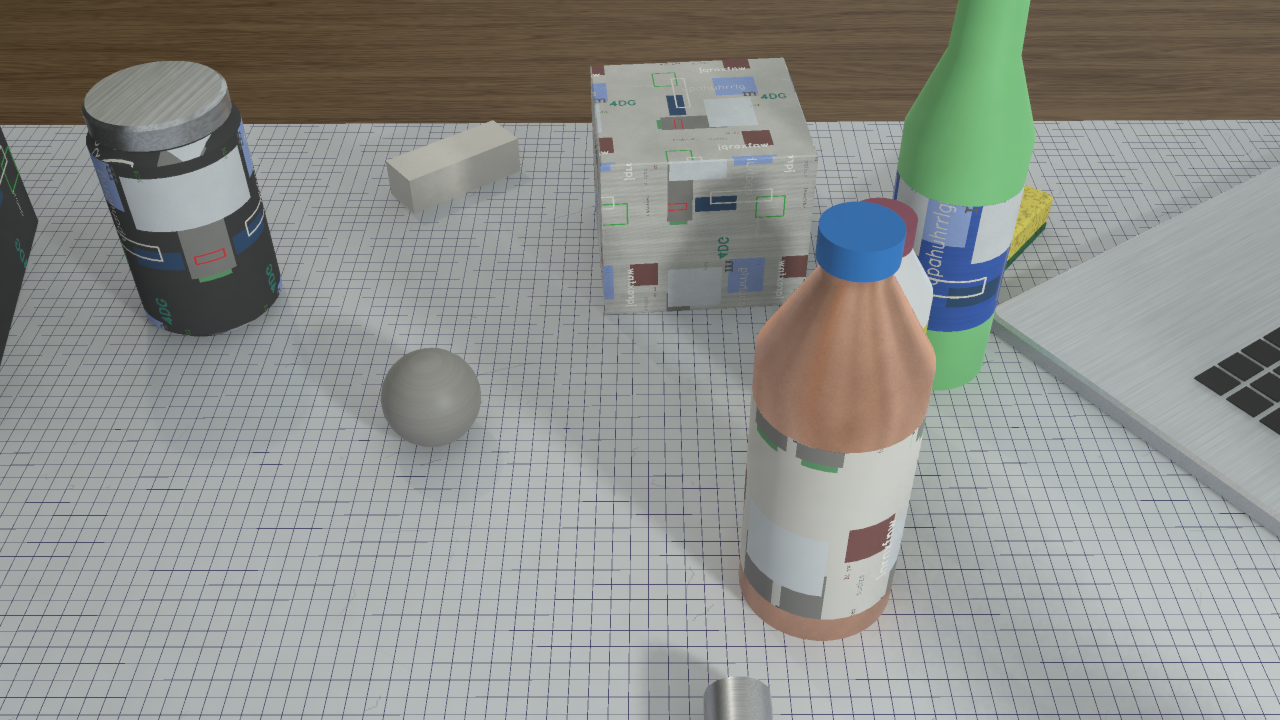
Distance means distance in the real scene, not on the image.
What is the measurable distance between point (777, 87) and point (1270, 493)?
32.4 centimetres

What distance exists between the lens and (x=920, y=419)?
45.5cm

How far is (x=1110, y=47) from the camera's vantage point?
2.704m

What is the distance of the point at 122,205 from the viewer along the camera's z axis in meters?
0.618

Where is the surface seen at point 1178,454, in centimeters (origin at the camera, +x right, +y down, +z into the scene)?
(26.0, 4.6, 59.3)

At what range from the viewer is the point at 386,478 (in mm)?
595

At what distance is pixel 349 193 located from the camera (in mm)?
782

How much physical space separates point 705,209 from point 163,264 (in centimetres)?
28.4

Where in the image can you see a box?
[700, 184]

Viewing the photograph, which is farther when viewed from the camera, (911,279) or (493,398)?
(493,398)

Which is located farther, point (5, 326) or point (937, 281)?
point (5, 326)

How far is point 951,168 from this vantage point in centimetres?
55.3

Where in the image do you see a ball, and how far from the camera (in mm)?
(431, 397), 578 mm

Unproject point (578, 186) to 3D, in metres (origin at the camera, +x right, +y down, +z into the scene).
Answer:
(-0.039, -0.111, 0.787)

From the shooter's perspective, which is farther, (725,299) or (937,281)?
(725,299)

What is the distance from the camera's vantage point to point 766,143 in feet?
2.093

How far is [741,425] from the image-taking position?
621 mm

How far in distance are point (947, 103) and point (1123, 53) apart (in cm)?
239.3

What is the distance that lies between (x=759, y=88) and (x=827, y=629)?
1.023 feet
